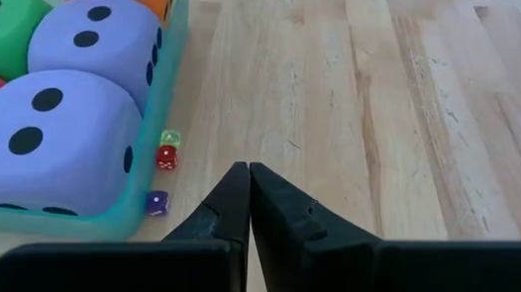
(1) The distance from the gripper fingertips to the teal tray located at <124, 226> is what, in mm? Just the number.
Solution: 101
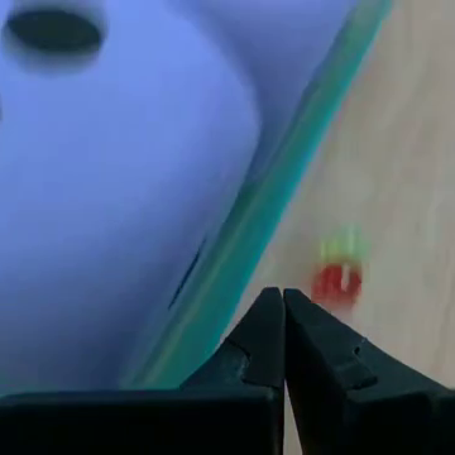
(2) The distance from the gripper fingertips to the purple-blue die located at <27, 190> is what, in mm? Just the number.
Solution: 94
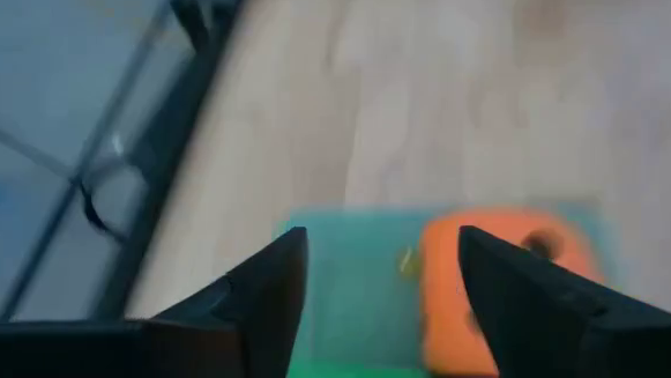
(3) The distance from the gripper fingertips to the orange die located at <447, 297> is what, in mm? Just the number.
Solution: 76
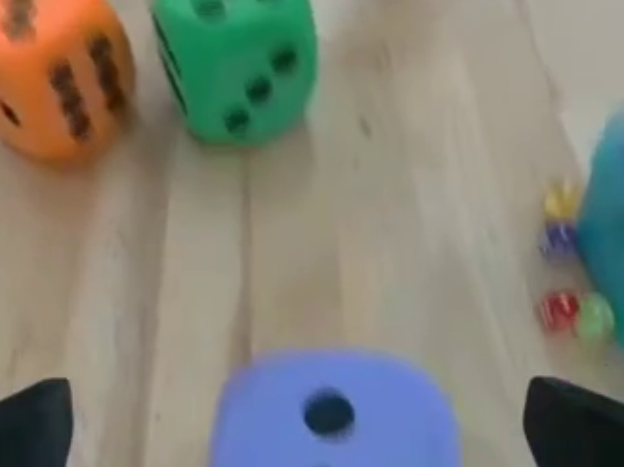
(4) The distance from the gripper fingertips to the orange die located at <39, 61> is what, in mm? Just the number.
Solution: 277
